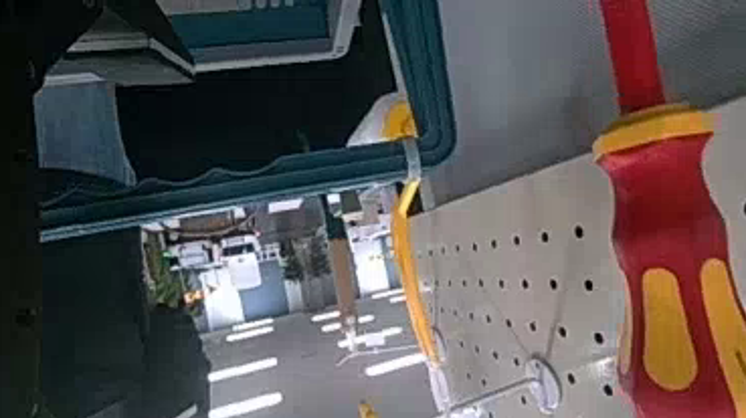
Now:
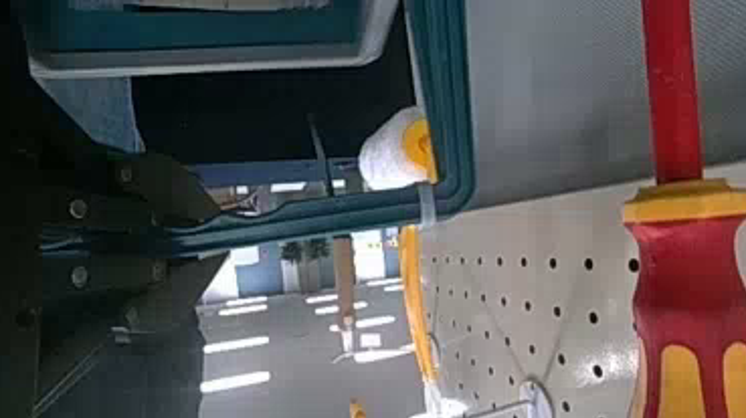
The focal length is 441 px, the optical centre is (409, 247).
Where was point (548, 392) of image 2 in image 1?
[553, 367]
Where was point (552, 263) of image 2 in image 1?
[544, 237]
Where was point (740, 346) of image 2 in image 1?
[716, 262]
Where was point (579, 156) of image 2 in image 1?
[560, 131]
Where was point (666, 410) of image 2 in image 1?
[652, 334]
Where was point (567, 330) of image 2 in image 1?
[565, 301]
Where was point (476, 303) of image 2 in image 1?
[474, 290]
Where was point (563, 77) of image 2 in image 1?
[537, 57]
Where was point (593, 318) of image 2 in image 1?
[588, 285]
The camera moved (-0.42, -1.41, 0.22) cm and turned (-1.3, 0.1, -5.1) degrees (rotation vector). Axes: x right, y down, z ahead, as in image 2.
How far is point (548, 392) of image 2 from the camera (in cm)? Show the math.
Same point in image 1: (553, 367)
Lens distortion: small
With the camera's turn undone = (553, 367) rotated by (1.3, -0.1, 5.1) degrees = (541, 368)
Disparity in y = 368 - 392 = -24 px
Pixels from centre = 368 - 247 = 121 px
Depth = (focal length * move down - pixels from centre * move ahead) / disparity = (441 * (-1.41) - 121 * 0.22) / (-24) = (-621.81 - 26.62) / (-24) = -648.43 / (-24) = 27.0 cm
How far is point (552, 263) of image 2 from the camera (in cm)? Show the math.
Same point in image 1: (544, 237)
Lens distortion: small
With the camera's turn undone = (544, 237) rotated by (1.3, -0.1, 5.1) degrees = (544, 239)
Disparity in y = 239 - 263 = -24 px
Pixels from centre = 239 - 247 = -8 px
Depth = (focal length * move down - pixels from centre * move ahead) / disparity = (441 * (-1.41) - (-8) * 0.22) / (-24) = (-621.81 - (-1.76)) / (-24) = -620.05 / (-24) = 25.8 cm
